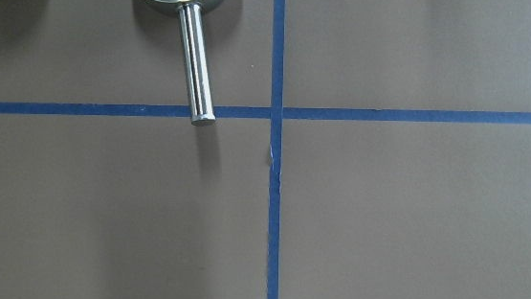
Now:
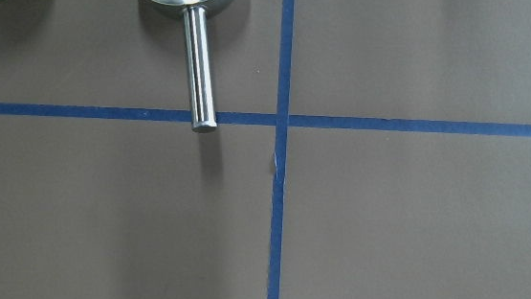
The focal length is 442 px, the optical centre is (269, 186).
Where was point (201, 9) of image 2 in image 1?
[196, 5]
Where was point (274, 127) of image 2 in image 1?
[269, 120]
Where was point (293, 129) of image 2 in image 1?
[287, 122]
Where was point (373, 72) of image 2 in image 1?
[363, 65]
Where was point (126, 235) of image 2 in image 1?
[127, 229]
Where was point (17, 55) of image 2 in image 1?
[13, 54]
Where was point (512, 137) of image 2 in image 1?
[496, 124]
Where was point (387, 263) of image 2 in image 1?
[382, 247]
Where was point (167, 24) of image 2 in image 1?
[163, 21]
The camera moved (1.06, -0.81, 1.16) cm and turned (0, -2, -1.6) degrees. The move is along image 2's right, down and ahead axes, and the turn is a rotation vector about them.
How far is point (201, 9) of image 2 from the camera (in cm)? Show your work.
In image 1: (196, 5)
Lens distortion: small
Corrected for the turn = (196, 5) rotated by (0, 2, 1.6) degrees = (217, 4)
Disparity in x = 217 - 201 = 16 px
Pixels from centre = 217 - 269 = -52 px
Depth = (focal length * move right - pixels from centre * move ahead) / disparity = (442 * 1.06 - (-52) * 1.16) / 16 = (468.52 - (-60.32)) / 16 = 528.84 / 16 = 33.1 cm
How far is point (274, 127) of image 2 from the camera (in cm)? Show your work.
In image 1: (269, 120)
Lens distortion: small
Corrected for the turn = (269, 120) rotated by (0, 2, 1.6) degrees = (286, 120)
Disparity in x = 286 - 274 = 12 px
Pixels from centre = 286 - 269 = 17 px
Depth = (focal length * move right - pixels from centre * move ahead) / disparity = (442 * 1.06 - 17 * 1.16) / 12 = (468.52 - 19.72) / 12 = 448.8 / 12 = 37.4 cm
